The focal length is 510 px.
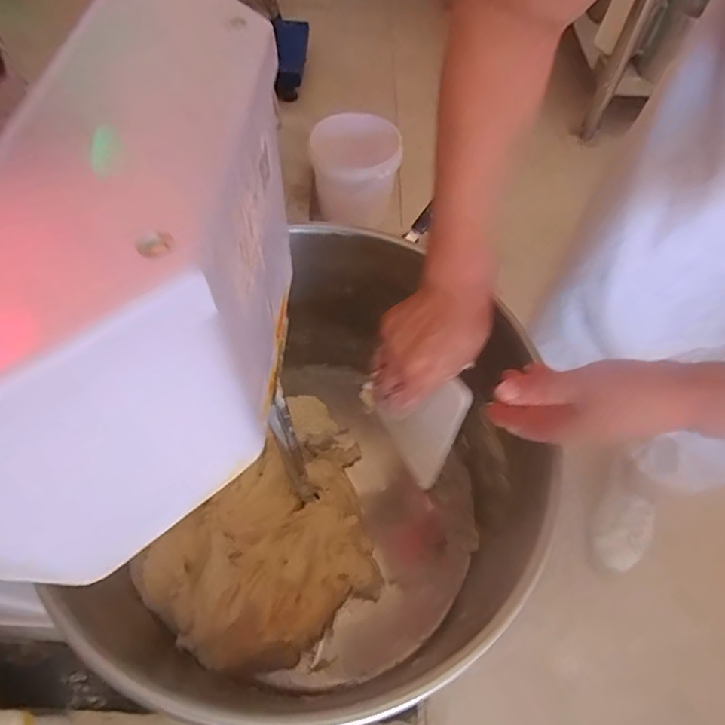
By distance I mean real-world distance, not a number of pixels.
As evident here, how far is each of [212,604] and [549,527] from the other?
0.309 m

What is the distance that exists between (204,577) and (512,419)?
12.57 inches

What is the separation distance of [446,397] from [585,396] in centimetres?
11.8

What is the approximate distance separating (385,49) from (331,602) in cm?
150.3

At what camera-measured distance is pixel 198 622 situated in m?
0.463

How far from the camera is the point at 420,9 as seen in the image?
1.486 metres

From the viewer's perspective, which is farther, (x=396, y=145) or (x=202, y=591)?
(x=396, y=145)

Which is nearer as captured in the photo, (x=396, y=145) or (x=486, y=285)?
(x=486, y=285)

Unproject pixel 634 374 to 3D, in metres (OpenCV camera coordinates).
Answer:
(0.169, 0.008, 0.316)

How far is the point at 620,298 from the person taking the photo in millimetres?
538

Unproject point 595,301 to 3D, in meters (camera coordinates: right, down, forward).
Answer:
(0.252, -0.066, 0.552)

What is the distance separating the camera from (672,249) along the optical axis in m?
0.496

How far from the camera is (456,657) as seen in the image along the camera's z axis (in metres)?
0.314

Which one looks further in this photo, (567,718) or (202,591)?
(567,718)

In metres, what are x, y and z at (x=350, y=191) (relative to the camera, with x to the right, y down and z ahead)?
(-0.025, -0.342, 1.020)

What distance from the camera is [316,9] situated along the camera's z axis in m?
1.425

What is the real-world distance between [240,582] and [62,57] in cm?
43.1

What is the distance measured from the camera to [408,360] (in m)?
0.403

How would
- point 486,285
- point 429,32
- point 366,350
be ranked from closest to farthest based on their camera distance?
1. point 486,285
2. point 366,350
3. point 429,32

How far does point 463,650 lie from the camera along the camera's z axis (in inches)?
12.47

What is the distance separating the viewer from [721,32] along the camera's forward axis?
0.384 meters

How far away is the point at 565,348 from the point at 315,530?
36.7cm

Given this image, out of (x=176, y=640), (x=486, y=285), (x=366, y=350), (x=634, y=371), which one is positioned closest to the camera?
(x=634, y=371)
